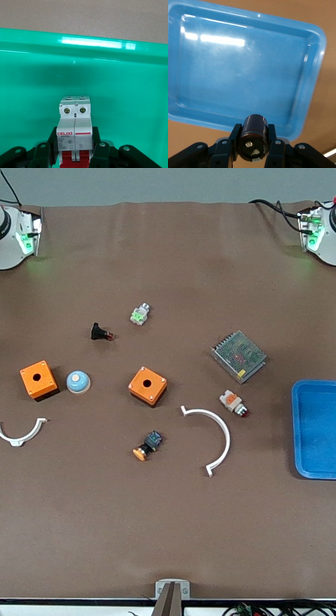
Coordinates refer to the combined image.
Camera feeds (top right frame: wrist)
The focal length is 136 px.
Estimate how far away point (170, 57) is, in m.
0.29
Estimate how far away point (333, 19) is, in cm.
28.8
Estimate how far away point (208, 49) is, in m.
0.30
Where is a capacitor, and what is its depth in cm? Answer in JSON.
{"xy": [253, 137], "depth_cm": 12.3}
